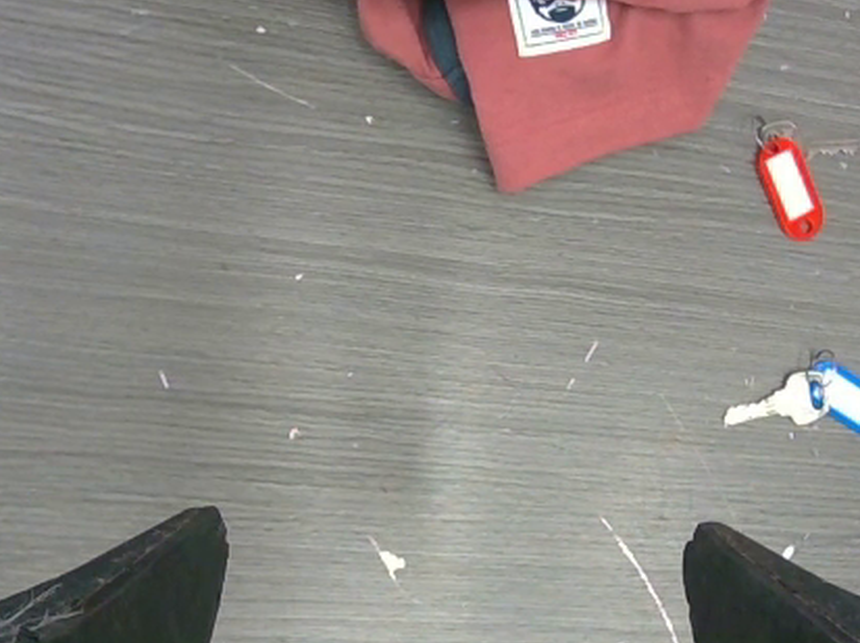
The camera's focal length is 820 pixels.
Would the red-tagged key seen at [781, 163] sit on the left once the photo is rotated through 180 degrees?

Yes.

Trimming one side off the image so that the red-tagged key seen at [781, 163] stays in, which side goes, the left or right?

Left.

